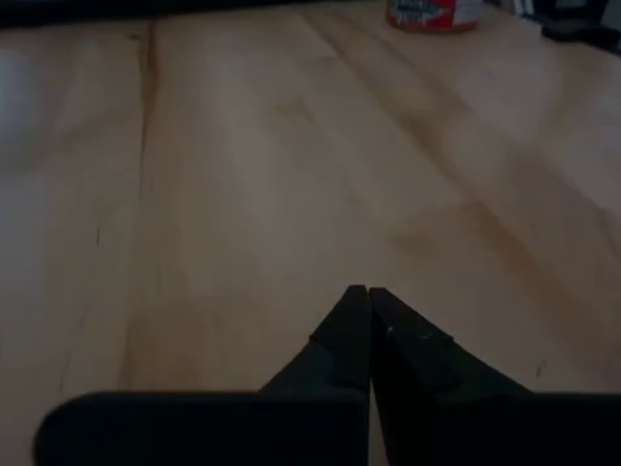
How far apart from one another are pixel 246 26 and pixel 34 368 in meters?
0.336

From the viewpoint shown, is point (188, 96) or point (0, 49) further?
point (0, 49)

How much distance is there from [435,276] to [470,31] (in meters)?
0.295

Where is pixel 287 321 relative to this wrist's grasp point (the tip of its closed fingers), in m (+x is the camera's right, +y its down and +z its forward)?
(-0.024, 0.008, 0.023)

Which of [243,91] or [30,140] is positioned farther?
[243,91]

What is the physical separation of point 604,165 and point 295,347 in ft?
0.564

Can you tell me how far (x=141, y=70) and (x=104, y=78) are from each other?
25mm

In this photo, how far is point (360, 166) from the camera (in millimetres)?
197

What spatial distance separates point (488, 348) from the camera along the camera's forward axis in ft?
0.393

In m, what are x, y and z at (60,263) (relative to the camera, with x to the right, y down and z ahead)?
(-0.091, 0.011, 0.157)

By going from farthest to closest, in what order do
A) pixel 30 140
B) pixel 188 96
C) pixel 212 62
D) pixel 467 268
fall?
pixel 212 62 → pixel 188 96 → pixel 30 140 → pixel 467 268

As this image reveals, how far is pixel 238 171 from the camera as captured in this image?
0.650 ft

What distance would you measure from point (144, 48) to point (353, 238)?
276 mm

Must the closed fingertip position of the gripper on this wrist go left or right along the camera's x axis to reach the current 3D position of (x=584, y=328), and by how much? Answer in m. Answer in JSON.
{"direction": "right", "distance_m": 0.067}

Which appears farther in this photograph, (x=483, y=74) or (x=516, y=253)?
(x=483, y=74)

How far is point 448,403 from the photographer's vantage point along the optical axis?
5.3cm

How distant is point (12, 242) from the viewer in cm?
16.7

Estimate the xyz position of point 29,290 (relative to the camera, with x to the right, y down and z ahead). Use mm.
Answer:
(-96, 20, 148)

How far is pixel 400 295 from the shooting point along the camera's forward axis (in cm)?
13.7

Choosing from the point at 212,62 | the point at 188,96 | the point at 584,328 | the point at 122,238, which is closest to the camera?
the point at 584,328

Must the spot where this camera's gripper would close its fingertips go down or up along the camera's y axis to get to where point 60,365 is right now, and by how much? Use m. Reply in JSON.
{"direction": "down", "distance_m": 0.018}

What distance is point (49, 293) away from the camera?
0.479ft

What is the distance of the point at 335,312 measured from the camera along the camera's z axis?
0.287 feet

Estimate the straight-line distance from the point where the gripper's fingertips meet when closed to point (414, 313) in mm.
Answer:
22

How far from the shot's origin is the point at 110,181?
0.196 m

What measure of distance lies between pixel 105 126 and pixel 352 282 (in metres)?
0.178

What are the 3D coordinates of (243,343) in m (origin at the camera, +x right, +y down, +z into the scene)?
(-0.020, 0.033, 0.127)
